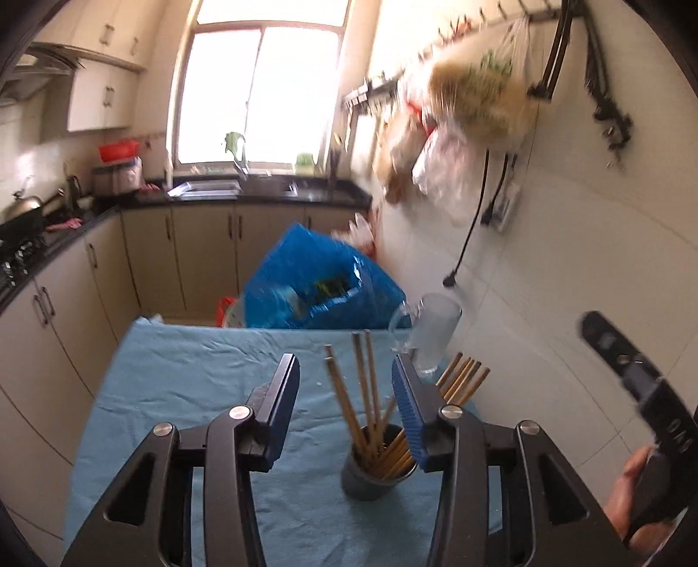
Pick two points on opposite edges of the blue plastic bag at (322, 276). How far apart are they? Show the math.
Actual span: about 41.2 cm
Edge pixels: (252, 276), (391, 277)
Span in the image = sqrt((391 - 252)^2 + (277 - 276)^2) = 139 px
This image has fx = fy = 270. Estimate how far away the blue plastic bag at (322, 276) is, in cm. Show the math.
Depth = focal length * actual span / span in the image = 270 * 41.2 / 139 = 80.0 cm
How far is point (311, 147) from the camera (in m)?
1.744
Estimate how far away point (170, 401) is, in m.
0.349
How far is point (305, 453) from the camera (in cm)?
33.7
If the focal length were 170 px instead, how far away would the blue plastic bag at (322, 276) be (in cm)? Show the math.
Depth = focal length * actual span / span in the image = 170 * 41.2 / 139 = 50.4 cm
